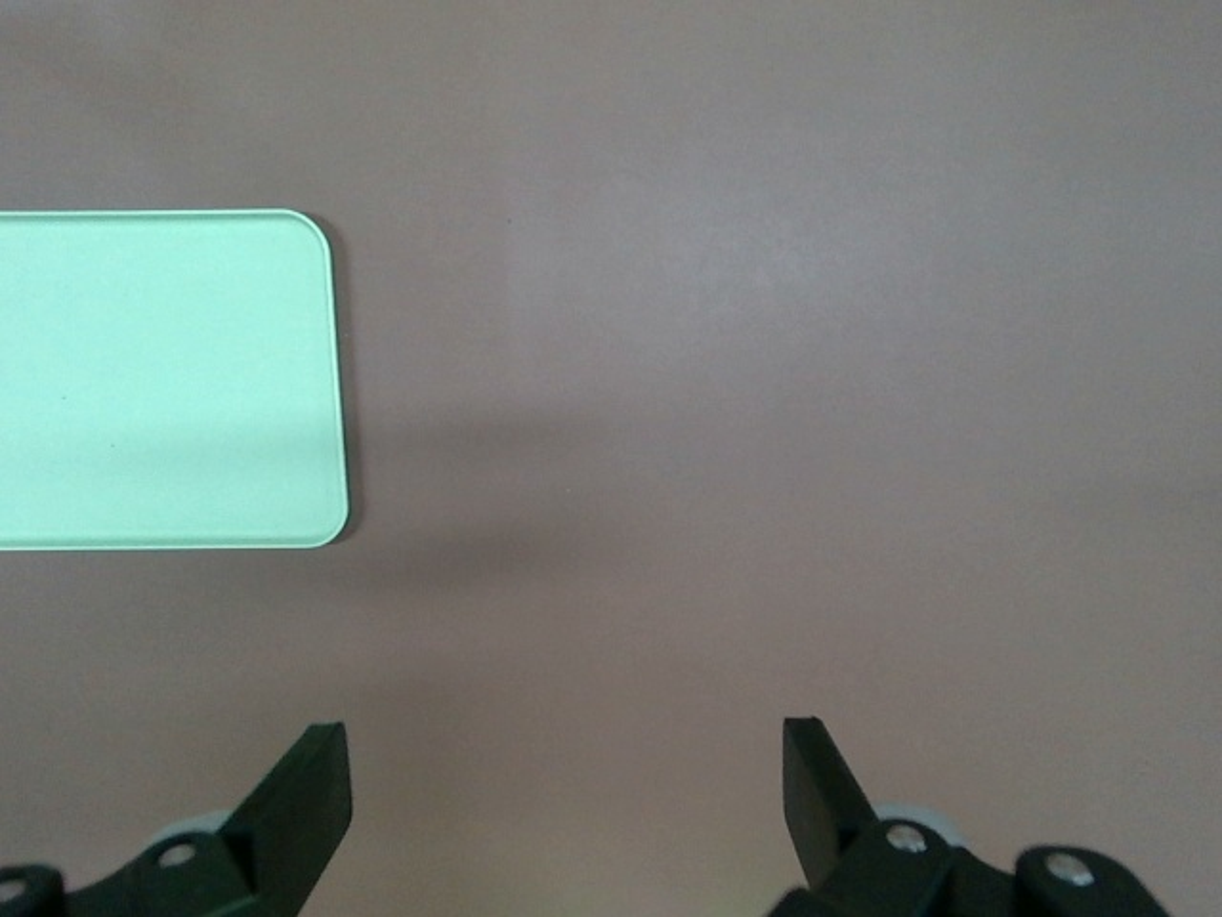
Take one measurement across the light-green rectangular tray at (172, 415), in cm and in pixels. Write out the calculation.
Physical size ≈ 26.7 cm
Edges: (173, 213), (173, 547)
Size in the image = 547 - 213 = 334 px
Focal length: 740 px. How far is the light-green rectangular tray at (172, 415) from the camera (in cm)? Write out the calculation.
Distance from the camera = focal length * physical size / size in the image = 740 * 26.7 / 334 = 59.2 cm
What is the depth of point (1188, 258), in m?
0.570
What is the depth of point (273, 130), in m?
0.555
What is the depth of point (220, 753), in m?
0.645
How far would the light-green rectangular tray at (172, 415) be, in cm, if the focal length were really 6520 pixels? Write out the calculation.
Distance from the camera = focal length * physical size / size in the image = 6520 * 26.7 / 334 = 521.2 cm
